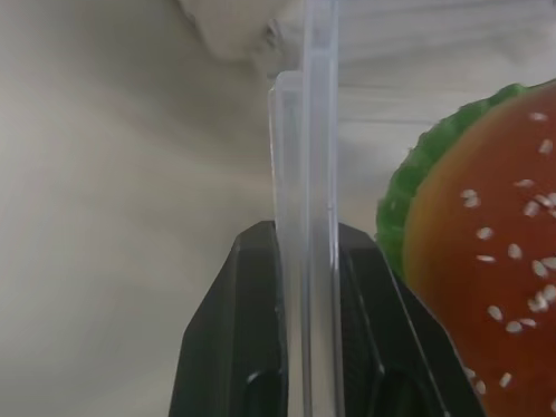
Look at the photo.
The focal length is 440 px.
(1) What is the distance between the camera and the spot at pixel (498, 317)?
a) 3 centimeters
b) 6 centimeters
c) 4 centimeters
d) 8 centimeters
Solution: d
(2) The spot at pixel (498, 234) and the spot at pixel (208, 68): distance?
a) 11 centimeters
b) 8 centimeters
Solution: a
(3) Which of the two, the spot at pixel (498, 234) or the spot at pixel (173, 119), is further from the camera?
a) the spot at pixel (173, 119)
b) the spot at pixel (498, 234)
Solution: a
(4) how far is it the spot at pixel (222, 204) to the spot at pixel (491, 118)
a) 6 centimeters
b) 9 centimeters
c) 14 centimeters
d) 4 centimeters
Solution: b
(5) Camera-to-spot at pixel (208, 68) range?
a) 2 centimeters
b) 16 centimeters
c) 8 centimeters
d) 4 centimeters
Solution: b
